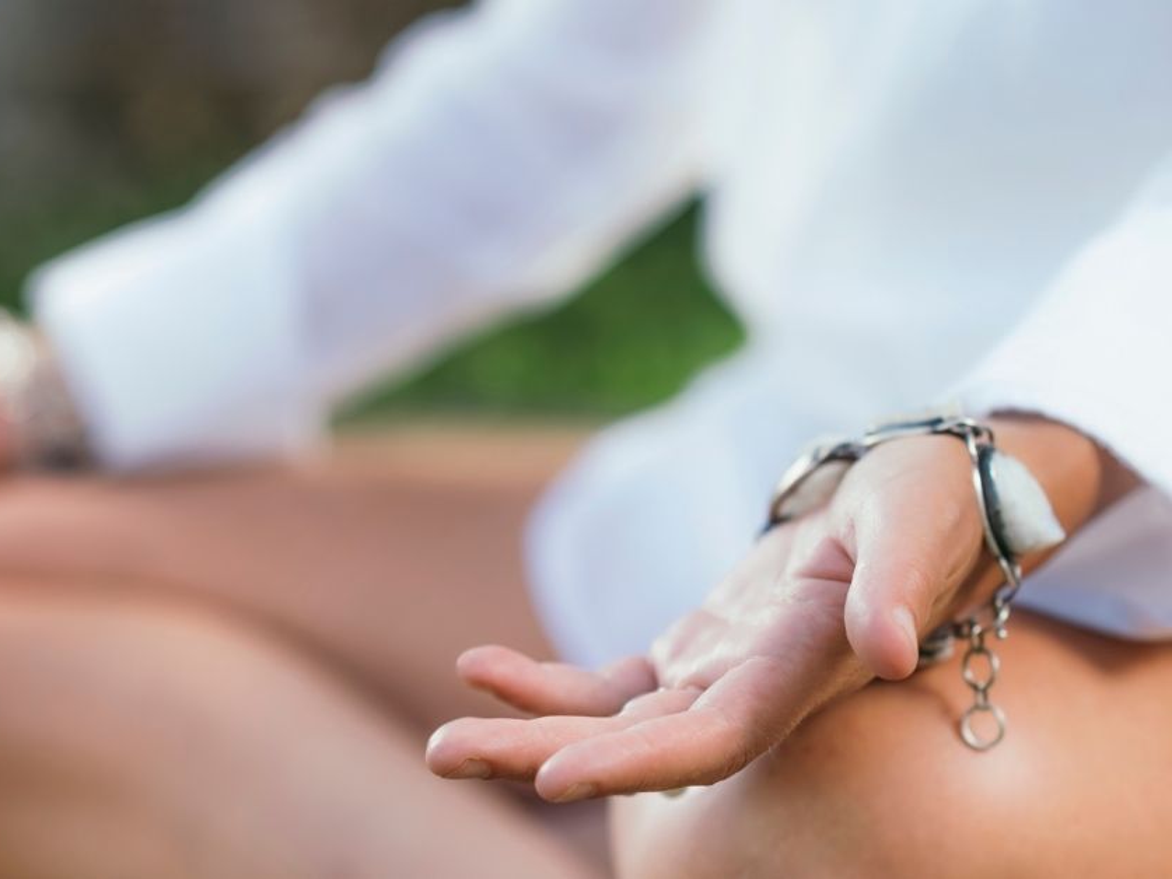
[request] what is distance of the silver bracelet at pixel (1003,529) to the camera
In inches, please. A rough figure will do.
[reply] 29 inches
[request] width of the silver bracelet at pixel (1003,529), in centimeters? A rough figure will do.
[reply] 7 centimeters
